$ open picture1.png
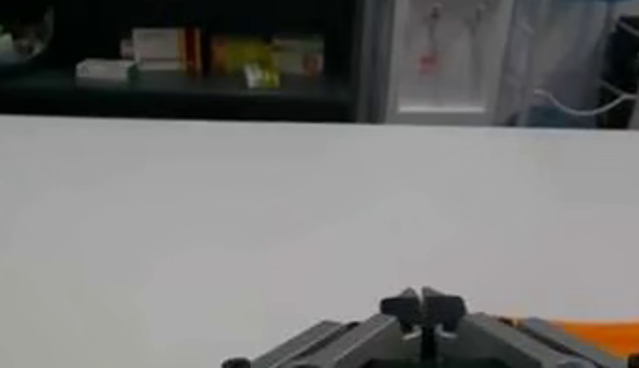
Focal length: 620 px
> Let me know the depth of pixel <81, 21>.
176.8 centimeters
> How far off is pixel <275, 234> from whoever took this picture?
46.9 centimeters
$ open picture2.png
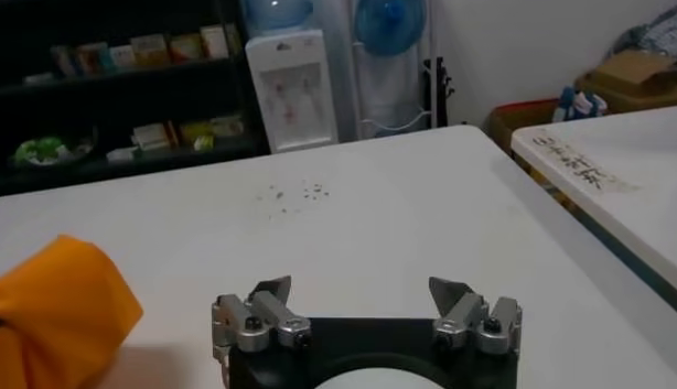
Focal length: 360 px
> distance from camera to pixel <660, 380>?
23.4 centimeters
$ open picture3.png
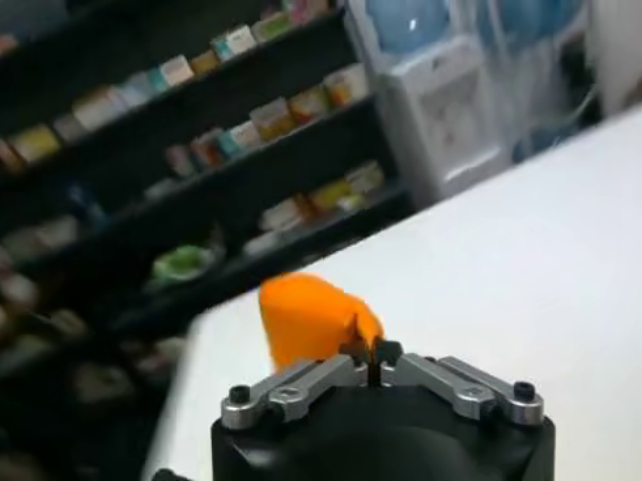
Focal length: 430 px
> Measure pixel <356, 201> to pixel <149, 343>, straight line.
110.4 centimeters
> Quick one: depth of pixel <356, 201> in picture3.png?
171.4 centimeters
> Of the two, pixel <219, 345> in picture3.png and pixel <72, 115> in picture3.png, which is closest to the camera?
pixel <219, 345> in picture3.png
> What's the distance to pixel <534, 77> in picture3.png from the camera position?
185.0 centimeters
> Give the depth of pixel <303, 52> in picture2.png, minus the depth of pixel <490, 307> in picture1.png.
97.7 centimeters
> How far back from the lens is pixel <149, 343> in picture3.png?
193.6 centimeters
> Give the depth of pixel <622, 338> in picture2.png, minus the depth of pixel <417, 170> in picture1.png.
-29.7 centimeters
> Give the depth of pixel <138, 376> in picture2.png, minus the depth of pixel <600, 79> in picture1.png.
-156.6 centimeters
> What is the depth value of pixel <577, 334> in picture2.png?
27.0 centimeters
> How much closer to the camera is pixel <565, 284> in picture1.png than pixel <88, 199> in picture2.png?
18.6 centimeters
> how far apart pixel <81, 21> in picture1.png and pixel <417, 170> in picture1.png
148.8 centimeters
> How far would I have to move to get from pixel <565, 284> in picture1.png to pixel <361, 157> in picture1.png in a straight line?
22.9 centimeters
